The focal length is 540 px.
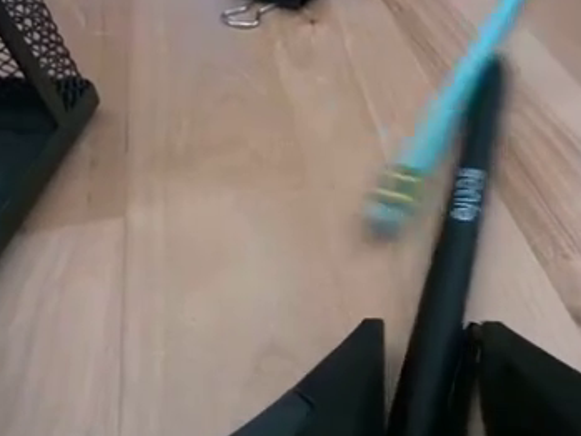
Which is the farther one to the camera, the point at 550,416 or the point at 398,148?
the point at 398,148

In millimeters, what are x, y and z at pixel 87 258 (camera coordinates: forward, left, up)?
(106, 37, -8)

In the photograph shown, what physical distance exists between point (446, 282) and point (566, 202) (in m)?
0.04

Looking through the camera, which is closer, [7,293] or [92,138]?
[7,293]

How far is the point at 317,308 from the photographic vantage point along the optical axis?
3.70 inches

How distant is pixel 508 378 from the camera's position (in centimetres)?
7.8

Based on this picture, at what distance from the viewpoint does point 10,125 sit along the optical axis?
5.45 inches

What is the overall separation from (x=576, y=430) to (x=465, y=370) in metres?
0.03

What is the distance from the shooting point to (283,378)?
0.284ft

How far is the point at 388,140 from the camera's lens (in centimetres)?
12.1

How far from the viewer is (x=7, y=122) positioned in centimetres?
14.0

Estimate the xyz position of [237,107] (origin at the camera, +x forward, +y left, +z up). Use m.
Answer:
(0.133, 0.012, 0.026)

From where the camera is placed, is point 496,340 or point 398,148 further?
point 398,148

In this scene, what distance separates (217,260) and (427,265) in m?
0.04

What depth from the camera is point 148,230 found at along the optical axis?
0.358 ft

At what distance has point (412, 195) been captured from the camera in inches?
4.33

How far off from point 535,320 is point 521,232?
20 mm
